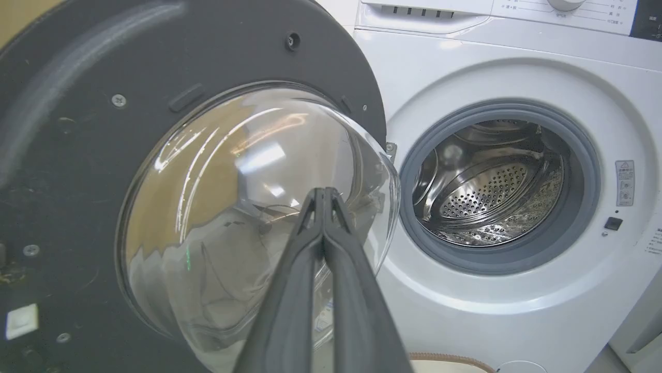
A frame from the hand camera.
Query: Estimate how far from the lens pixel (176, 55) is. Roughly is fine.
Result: 0.17 m.
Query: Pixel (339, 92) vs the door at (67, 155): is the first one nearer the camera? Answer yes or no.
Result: No.
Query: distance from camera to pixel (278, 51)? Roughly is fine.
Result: 0.22 m.
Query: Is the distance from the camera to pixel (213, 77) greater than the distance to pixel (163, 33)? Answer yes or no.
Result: Yes.
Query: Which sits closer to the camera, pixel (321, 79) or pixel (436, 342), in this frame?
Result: Pixel (321, 79).
